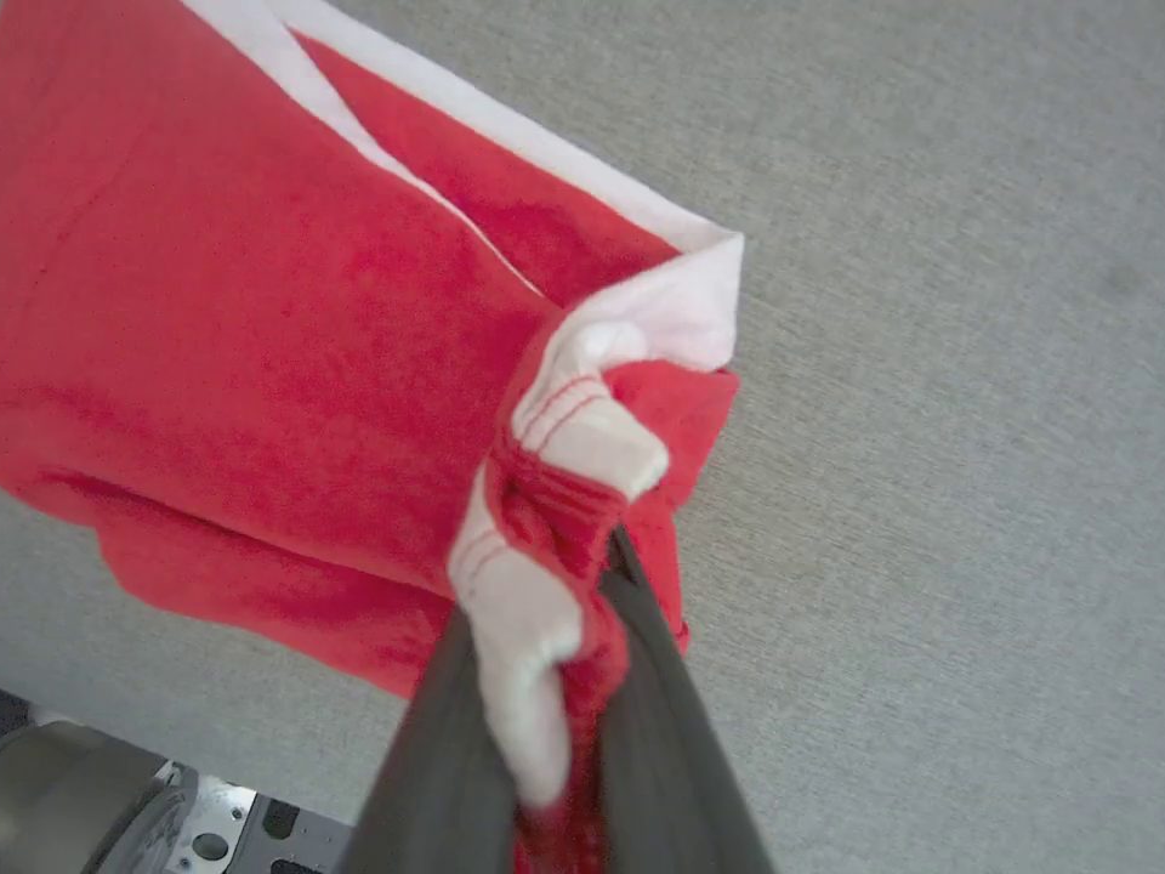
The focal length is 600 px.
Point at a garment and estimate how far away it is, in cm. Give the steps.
Position in the image: (308, 331)
Edge pixels: (181, 611), (474, 90)
Apparent size = √((474 − 181)² + (611 − 90)²) = 598 px
True size ≈ 16.9 cm
Distance = focal length × true size / apparent size = 600 × 16.9 / 598 = 17.0 cm
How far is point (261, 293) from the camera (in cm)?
16.1
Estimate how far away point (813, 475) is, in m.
0.175
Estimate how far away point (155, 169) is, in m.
0.156
